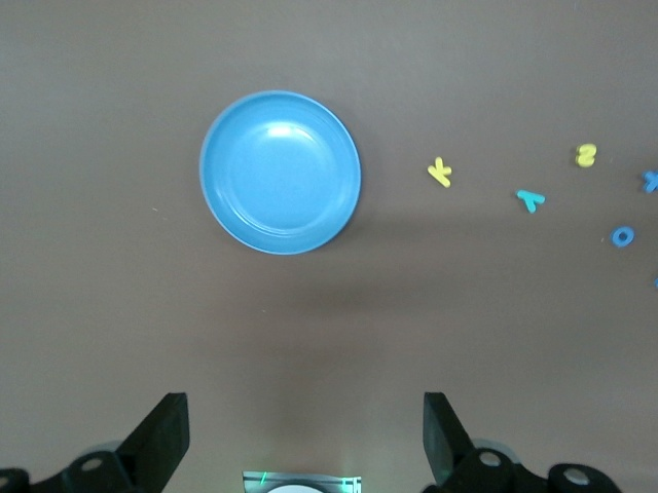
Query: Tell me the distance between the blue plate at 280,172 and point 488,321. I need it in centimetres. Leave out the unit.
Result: 34.5
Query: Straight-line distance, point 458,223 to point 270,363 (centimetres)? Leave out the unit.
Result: 33.1
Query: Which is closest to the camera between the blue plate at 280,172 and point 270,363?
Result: blue plate at 280,172
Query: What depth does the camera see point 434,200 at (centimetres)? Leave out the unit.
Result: 50.4
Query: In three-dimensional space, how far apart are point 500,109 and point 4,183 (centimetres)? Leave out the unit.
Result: 65.2
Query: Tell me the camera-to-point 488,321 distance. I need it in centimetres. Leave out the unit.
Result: 54.5
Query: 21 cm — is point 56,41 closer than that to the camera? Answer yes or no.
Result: No
